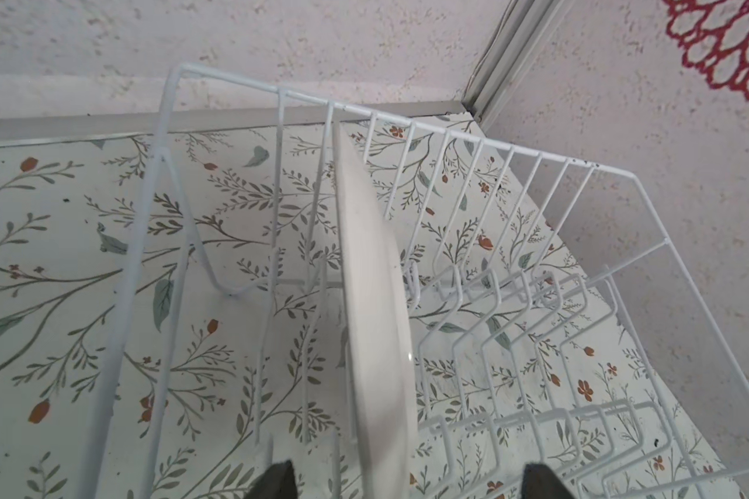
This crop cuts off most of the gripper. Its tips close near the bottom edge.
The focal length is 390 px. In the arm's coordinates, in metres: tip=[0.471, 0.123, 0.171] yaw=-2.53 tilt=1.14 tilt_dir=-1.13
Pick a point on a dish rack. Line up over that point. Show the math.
Dish rack: pixel (521, 290)
Spot straight below the gripper: (394, 493)
Error right in the image ≈ 0.167 m
Error up in the image ≈ 0.181 m
Image right, in the arm's axes = (cos(yaw), sin(yaw)) = (cos(-2.53), sin(-2.53)) = (-0.819, -0.574)
Image up, in the arm's axes = (-sin(yaw), cos(yaw)) = (0.574, -0.819)
Move = error right × image right + error up × image up = 0.167 × (-0.819, -0.574) + 0.181 × (0.574, -0.819) = (-0.033, -0.244) m
Target = tip + move = (0.471, 0.123) + (-0.033, -0.244) = (0.438, -0.121) m
Distance to move = √((-0.033)² + (-0.244)²) = 0.246 m
Lined up to begin with (within 0.02 m)? 0.246 ≥ 0.02, so no
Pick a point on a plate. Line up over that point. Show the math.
Plate: pixel (381, 356)
Spot straight below the gripper: (394, 493)
Error right in the image ≈ -0.010 m
Error up in the image ≈ 0.027 m
Image right, in the arm's axes = (cos(yaw), sin(yaw)) = (cos(-2.53), sin(-2.53)) = (-0.819, -0.574)
Image up, in the arm's axes = (-sin(yaw), cos(yaw)) = (0.574, -0.819)
Move = error right × image right + error up × image up = -0.010 × (-0.819, -0.574) + 0.027 × (0.574, -0.819) = (0.024, -0.016) m
Target = tip + move = (0.471, 0.123) + (0.024, -0.016) = (0.495, 0.107) m
Distance to move = √(0.024² + (-0.016)²) = 0.029 m
Lined up to begin with (within 0.02 m)? 0.029 ≥ 0.02, so no
